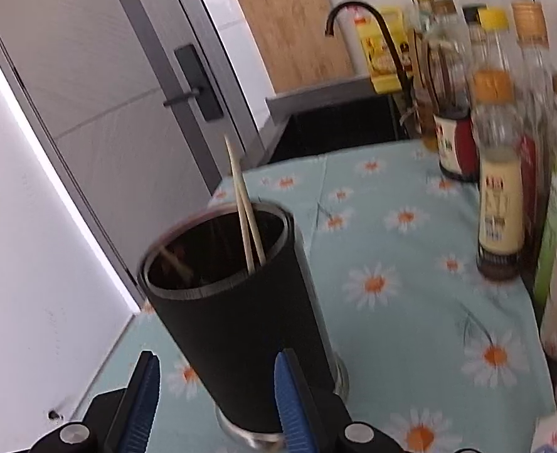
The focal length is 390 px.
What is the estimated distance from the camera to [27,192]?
1.398 m

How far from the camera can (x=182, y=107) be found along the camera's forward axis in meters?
1.281

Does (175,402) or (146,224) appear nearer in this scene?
(175,402)

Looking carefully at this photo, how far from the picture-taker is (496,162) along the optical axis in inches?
11.66

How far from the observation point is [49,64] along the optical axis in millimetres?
1231

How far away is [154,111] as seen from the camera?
1.306 metres

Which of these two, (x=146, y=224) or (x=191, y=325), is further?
(x=146, y=224)

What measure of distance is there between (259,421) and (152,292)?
0.136 meters

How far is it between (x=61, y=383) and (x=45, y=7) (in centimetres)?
159.8

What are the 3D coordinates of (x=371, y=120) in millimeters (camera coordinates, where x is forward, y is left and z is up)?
(1077, -275, 310)

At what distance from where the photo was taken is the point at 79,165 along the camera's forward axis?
148.1cm

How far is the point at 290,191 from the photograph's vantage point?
661 millimetres

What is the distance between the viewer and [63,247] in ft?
5.080

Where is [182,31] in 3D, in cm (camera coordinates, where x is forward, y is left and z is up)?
(112.0, 28.7, 64.6)

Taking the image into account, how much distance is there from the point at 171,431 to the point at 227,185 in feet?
1.768

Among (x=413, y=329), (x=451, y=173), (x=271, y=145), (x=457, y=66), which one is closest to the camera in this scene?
(x=413, y=329)

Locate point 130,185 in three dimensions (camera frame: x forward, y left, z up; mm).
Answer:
(1505, 605, 179)

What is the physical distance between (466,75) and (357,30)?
2.193ft

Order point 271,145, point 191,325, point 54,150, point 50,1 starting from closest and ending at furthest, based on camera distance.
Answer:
1. point 191,325
2. point 271,145
3. point 50,1
4. point 54,150

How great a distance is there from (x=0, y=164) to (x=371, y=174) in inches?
56.99

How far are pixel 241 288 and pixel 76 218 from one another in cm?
170.6

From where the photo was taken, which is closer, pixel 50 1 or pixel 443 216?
pixel 443 216

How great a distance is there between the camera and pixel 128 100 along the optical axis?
129.5 centimetres
